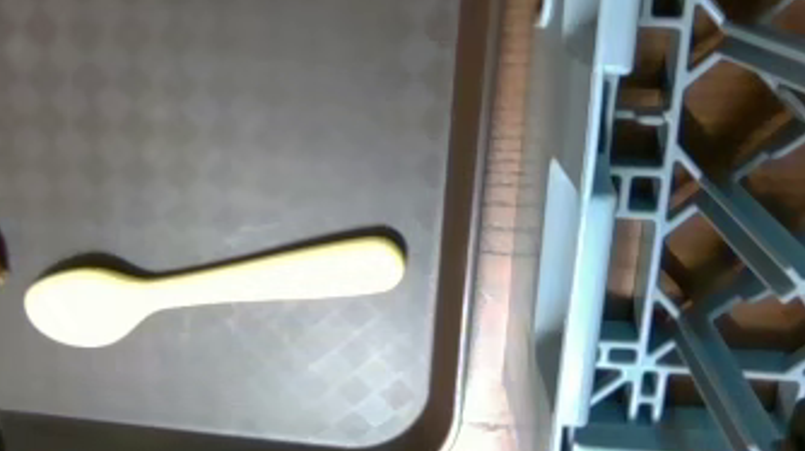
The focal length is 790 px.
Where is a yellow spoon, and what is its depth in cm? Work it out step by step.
Location: (87, 305)
Edges: (28, 314), (404, 272)
Size in the image = sqrt((404 - 28)^2 + (314 - 272)^2) = 378 px
Real size: about 15.9 cm
Depth = focal length * real size / size in the image = 790 * 15.9 / 378 = 33.2 cm
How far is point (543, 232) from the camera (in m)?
0.245
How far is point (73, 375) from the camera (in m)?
0.338
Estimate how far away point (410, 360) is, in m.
0.318
